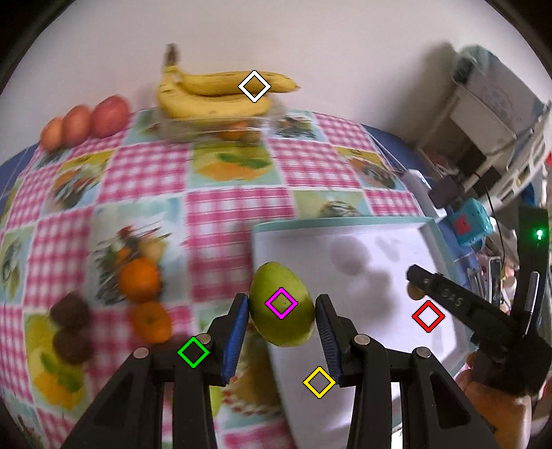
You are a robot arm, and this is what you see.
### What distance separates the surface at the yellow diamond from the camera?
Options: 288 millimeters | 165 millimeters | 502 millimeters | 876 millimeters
165 millimeters

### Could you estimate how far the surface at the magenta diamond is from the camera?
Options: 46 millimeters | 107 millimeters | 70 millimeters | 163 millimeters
107 millimeters

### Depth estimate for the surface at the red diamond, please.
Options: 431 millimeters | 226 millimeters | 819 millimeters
226 millimeters

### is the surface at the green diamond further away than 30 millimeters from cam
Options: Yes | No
Yes

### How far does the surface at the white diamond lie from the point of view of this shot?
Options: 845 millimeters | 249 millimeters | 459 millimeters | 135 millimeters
249 millimeters

